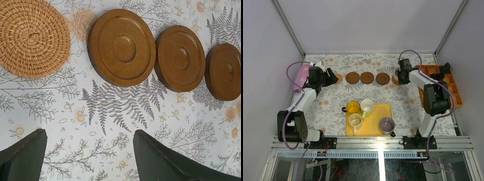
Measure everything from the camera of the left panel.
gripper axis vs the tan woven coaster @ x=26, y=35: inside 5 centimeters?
Nope.

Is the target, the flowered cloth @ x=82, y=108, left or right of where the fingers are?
Left, I think.

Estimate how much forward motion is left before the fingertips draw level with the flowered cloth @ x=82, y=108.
Close to 10.0 centimeters.

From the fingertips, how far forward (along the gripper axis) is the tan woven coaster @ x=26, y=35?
14.3 centimeters along the approach axis.

